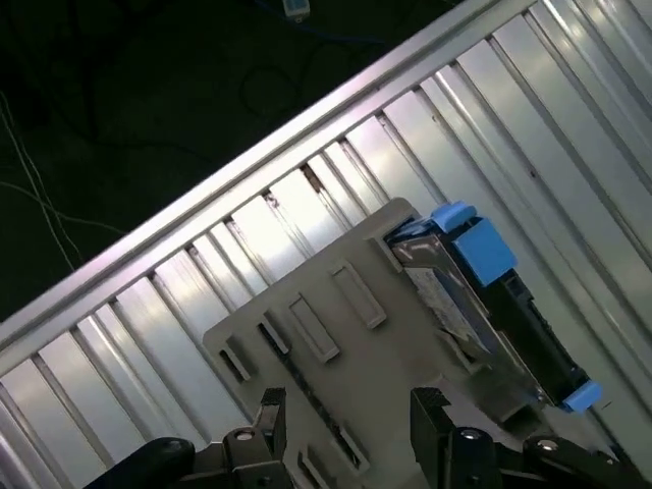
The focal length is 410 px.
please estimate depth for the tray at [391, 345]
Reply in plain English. That's 33.5 cm.
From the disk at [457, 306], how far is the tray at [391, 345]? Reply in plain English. Just about 11.7 cm.
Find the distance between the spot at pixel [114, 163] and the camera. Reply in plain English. It's about 115.8 cm away.
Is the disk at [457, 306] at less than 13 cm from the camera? No
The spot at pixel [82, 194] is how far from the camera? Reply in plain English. It's roughly 115.5 cm from the lens.
